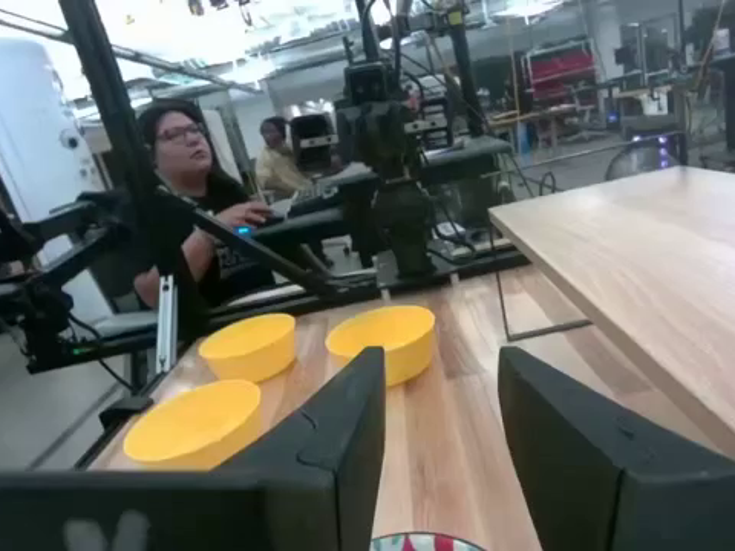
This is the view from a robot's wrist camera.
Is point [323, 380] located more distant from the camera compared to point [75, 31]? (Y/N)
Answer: N.
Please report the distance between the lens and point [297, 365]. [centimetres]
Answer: 60.6 cm.
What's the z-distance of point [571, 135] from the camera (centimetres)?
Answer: 430.2 cm.
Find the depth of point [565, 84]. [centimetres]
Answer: 422.2 cm.
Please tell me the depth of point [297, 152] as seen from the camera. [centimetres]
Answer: 58.7 cm.
